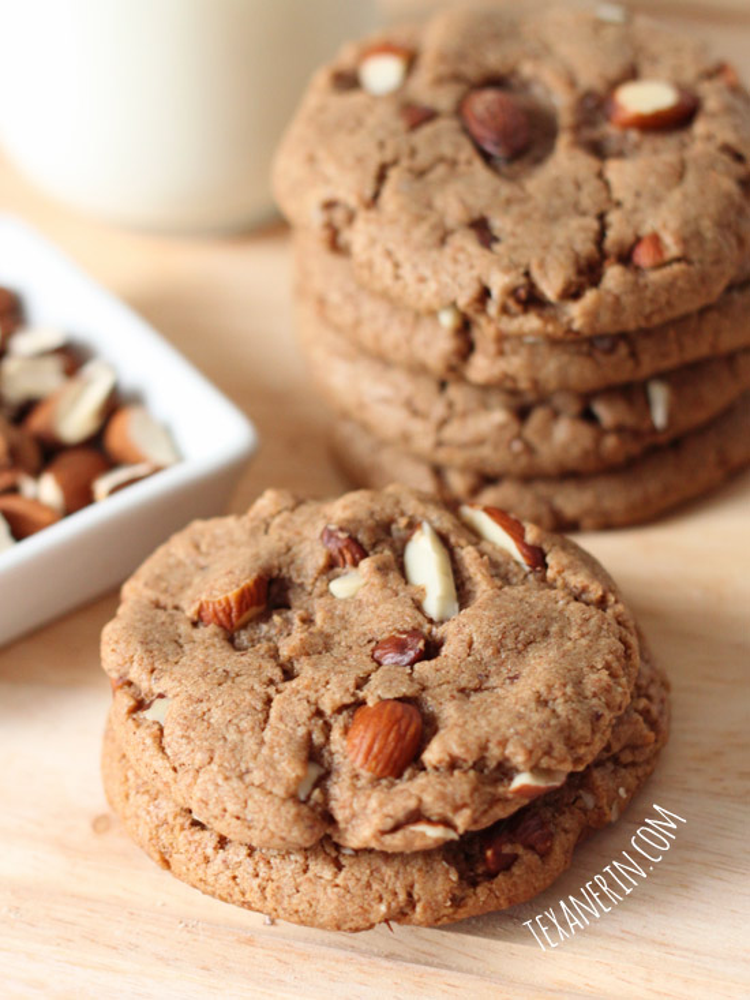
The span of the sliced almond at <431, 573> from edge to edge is 0.7 cm.
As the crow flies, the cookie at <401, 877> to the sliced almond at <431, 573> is 4.8 cm.
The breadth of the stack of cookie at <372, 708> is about 8.1 cm.
